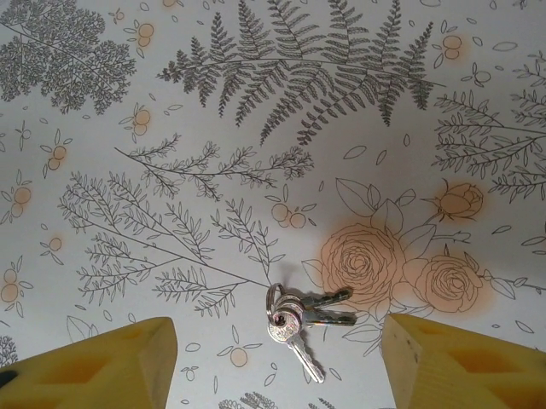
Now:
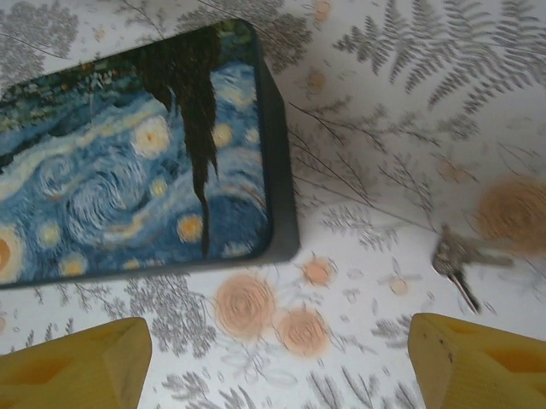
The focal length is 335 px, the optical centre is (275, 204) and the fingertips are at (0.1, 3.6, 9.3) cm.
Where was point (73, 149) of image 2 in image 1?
out of view
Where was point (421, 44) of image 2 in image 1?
[250, 67]
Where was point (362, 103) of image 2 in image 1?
[190, 142]
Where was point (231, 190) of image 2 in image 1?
out of view
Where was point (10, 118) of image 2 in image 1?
out of view
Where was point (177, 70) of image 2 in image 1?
out of view
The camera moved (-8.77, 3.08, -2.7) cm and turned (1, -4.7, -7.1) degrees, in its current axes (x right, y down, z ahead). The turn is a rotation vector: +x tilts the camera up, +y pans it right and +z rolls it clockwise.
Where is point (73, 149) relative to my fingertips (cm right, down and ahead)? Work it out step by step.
Same point in image 1: out of view, so can't triangulate
Estimated depth ≈ 18.5 cm
Right of the camera ≈ -11.3 cm
Down from the camera ≈ -3.1 cm
From the fingertips = (right, down, depth) - fingertips = (-11.3, -3.1, 18.5) - (0.1, 3.6, 9.3) = (-11.4, -6.7, 9.2) cm
Would closing now pinch that exact spot? no
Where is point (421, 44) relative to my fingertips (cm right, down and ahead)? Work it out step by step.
Same point in image 1: (250, 67)
Lens distortion: small
Corrected for the turn = (250, 67) rotated by (-1, 4.7, 7.1) degrees = (294, 74)
Parallax in x = 294 - 421 = -127 px
Pixels from centre = 294 - 275 = 19 px
Depth = (focal length * move right - pixels from centre * move ahead) / parallax = (335 * (-8.77) - 19 * (-2.7)) / (-127) = (-2937.95 - (-51.3)) / (-127) = -2886.65 / (-127) = 22.7 cm
Right of the camera ≈ 10.1 cm
Down from the camera ≈ -11.0 cm
From the fingertips = (right, down, depth) - fingertips = (10.1, -11.0, 22.7) - (0.1, 3.6, 9.3) = (10.0, -14.6, 13.4) cm
Would closing now pinch that exact spot? no
